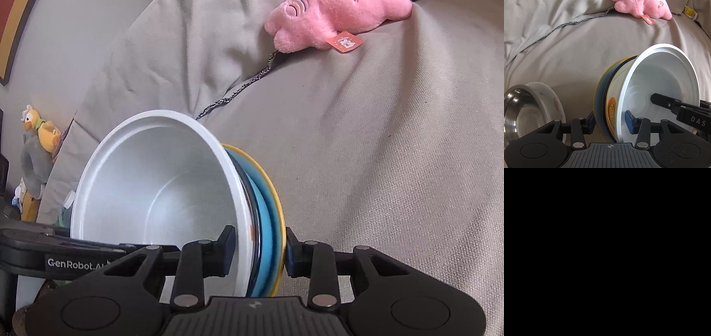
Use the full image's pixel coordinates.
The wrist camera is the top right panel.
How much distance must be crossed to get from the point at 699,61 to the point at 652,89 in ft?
0.89

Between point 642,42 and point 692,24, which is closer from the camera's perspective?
point 642,42

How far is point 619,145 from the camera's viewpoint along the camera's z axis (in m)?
0.06

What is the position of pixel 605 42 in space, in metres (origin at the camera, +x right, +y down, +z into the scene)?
(-0.005, -0.115, 0.288)

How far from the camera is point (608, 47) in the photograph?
0.28 meters

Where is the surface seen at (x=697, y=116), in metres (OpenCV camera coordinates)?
(0.097, 0.035, 0.084)

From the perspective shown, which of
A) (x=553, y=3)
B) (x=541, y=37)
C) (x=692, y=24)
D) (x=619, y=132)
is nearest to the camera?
(x=619, y=132)

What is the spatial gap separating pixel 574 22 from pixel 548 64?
185 mm

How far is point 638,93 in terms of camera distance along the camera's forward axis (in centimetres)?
15.8

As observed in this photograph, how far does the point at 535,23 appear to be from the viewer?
0.29 meters

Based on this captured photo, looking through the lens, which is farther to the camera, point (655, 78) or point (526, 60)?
point (526, 60)

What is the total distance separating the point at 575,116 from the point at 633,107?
12.6 centimetres

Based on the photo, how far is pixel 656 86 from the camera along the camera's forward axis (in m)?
0.15

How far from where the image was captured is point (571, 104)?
22.5 centimetres

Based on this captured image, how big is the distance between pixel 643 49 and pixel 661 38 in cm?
8.5

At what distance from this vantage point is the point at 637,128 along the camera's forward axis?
96 mm

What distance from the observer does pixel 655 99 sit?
152 millimetres
